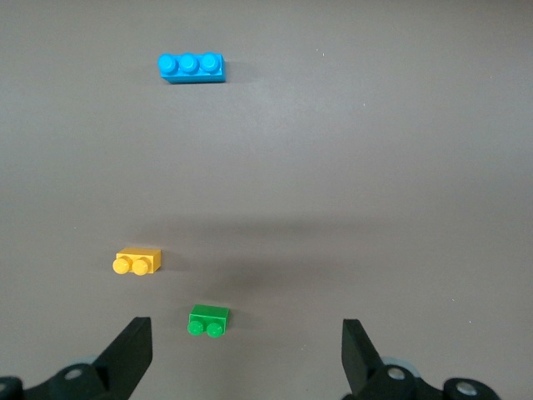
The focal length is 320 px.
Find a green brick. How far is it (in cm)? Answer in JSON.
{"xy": [208, 319], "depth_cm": 54.3}
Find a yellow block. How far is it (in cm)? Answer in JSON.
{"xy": [138, 262], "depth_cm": 52.3}
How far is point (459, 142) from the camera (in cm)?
53.5
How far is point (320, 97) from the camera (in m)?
0.53
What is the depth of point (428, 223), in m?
0.56
